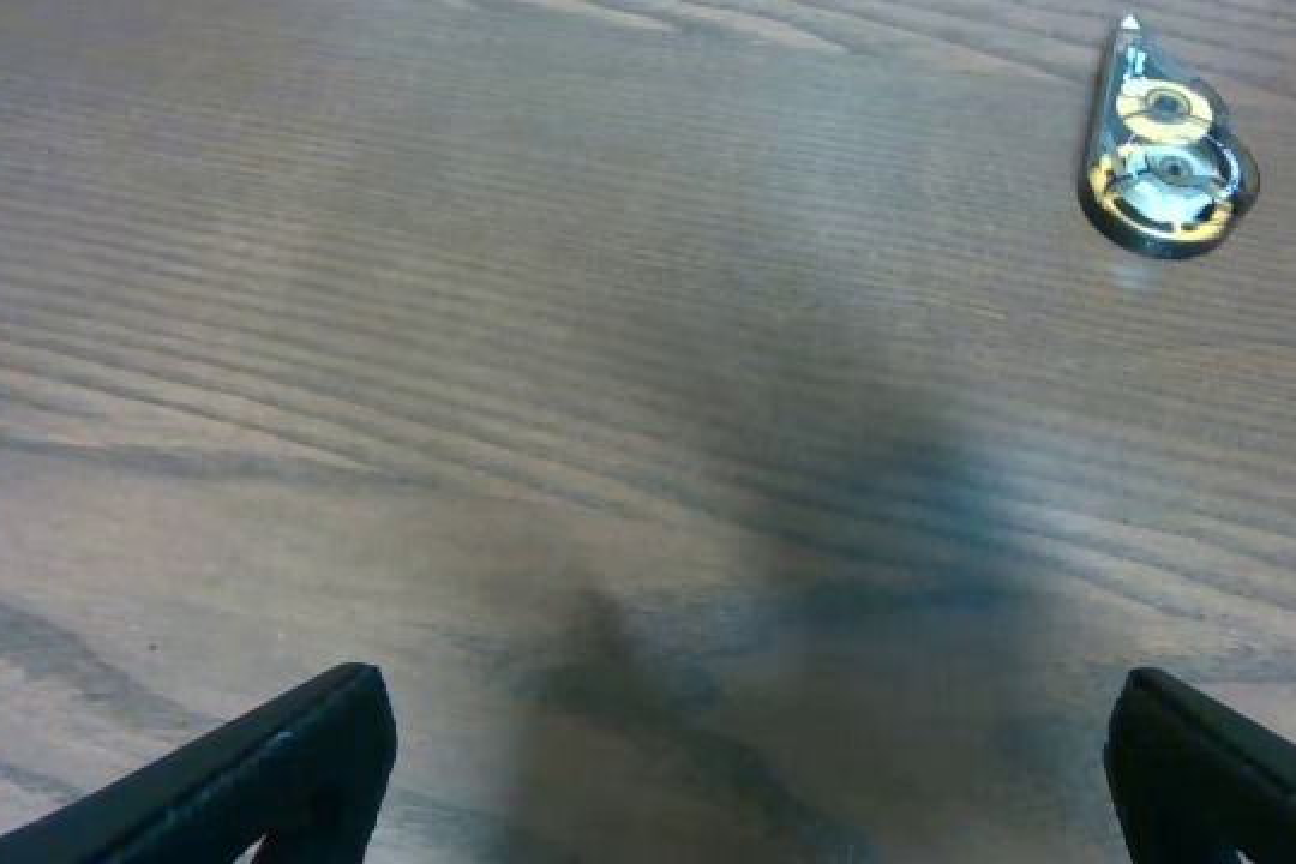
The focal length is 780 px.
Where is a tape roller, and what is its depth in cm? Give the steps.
Location: (1167, 171)
Opposite edges: (1097, 106), (1232, 229)
Apparent size = sqrt((1232 - 1097)**2 + (229 - 106)**2) = 183 px
Actual size ~ 5.6 cm
Depth = focal length * actual size / apparent size = 780 * 5.6 / 183 = 23.9 cm
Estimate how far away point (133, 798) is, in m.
0.06
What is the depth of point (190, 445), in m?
0.20
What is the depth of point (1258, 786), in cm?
6.9
